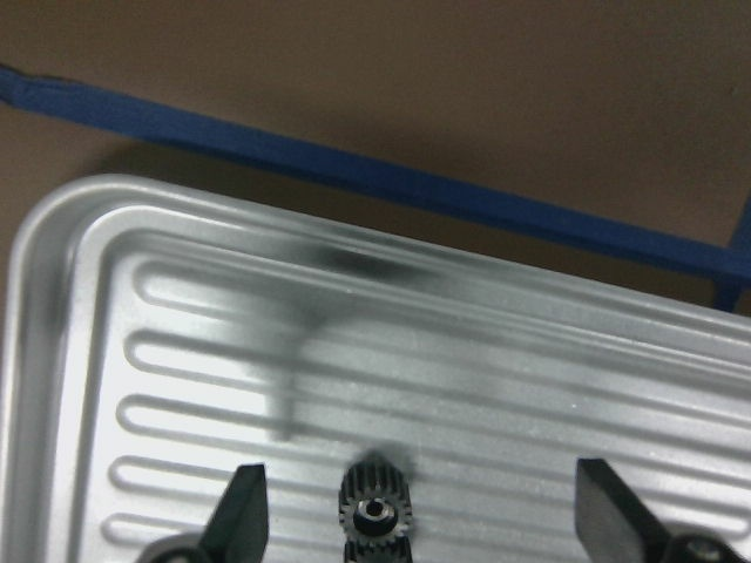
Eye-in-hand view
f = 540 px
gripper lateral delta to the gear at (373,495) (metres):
0.013 to the left
